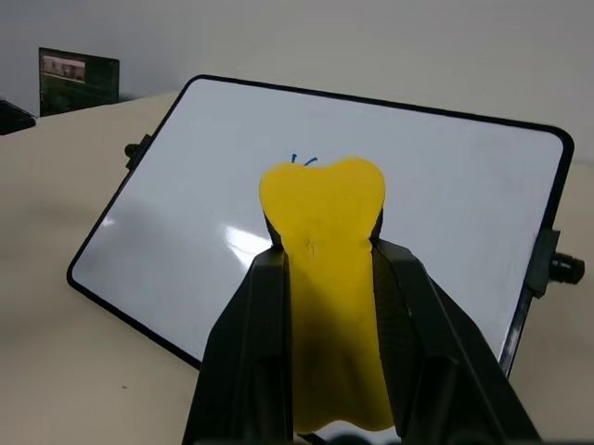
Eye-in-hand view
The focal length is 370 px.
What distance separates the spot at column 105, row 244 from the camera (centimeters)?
26.1cm
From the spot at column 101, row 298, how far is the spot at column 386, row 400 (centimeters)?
21.6cm
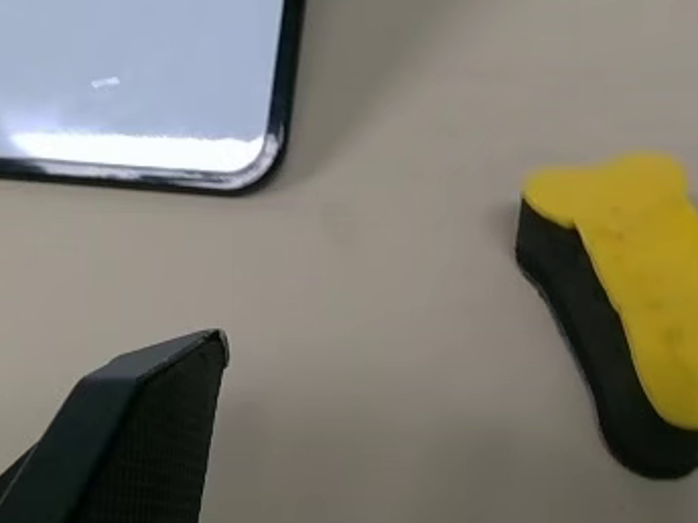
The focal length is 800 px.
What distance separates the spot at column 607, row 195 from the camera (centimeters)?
17.8cm
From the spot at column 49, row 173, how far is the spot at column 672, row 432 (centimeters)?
16.6cm
